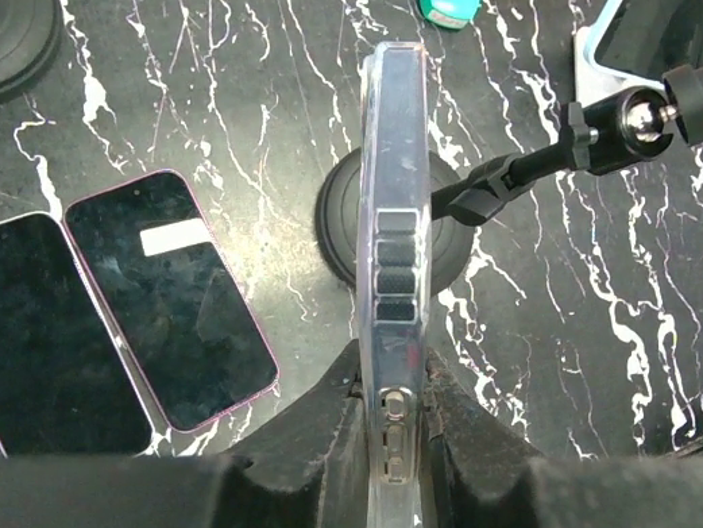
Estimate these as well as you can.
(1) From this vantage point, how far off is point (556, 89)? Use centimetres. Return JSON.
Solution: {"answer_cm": 46.5}
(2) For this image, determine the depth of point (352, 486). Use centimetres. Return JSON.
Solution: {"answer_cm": 9.0}
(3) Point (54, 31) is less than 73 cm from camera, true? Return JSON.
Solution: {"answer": true}
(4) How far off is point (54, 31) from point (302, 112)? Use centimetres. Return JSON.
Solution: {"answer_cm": 14.8}
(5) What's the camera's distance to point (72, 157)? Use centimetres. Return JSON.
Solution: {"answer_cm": 35.3}
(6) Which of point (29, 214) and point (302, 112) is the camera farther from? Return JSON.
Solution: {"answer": "point (302, 112)"}
